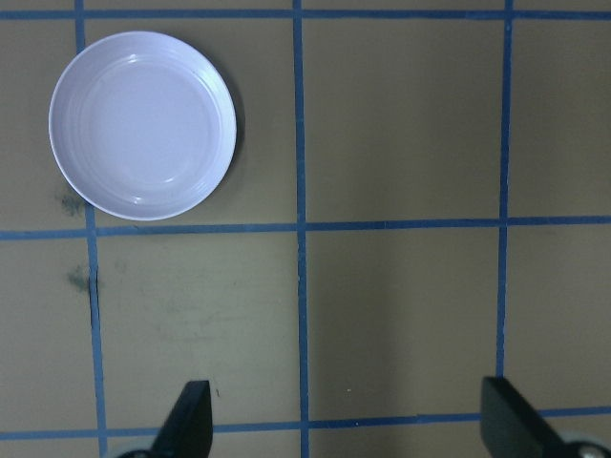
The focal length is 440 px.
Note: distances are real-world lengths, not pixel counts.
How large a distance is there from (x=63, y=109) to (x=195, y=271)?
225 millimetres

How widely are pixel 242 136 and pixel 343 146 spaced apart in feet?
0.38

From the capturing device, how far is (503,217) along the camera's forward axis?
52.4 cm

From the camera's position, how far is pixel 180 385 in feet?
1.71

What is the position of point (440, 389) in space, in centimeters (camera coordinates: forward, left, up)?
(53.6, -15.8, -19.9)

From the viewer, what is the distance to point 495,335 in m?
0.53

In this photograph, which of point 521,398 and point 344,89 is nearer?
point 521,398

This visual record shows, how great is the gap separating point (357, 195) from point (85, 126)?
0.31 metres

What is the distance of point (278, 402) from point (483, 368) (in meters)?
0.25

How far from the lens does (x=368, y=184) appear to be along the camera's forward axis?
1.685ft

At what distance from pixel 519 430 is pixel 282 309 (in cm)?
41.5

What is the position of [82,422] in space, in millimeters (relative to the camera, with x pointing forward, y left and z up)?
(519, 270, -232)

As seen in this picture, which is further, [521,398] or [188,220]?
[188,220]

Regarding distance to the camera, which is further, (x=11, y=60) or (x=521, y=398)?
(x=11, y=60)

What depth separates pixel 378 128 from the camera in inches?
20.05

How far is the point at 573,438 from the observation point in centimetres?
54.8

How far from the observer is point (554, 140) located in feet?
1.70

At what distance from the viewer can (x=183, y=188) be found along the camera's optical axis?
19.56 inches

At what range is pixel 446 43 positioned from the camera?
505mm

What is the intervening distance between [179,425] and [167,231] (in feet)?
1.36

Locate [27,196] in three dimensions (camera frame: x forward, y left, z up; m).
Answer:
(0.497, 0.321, 0.034)
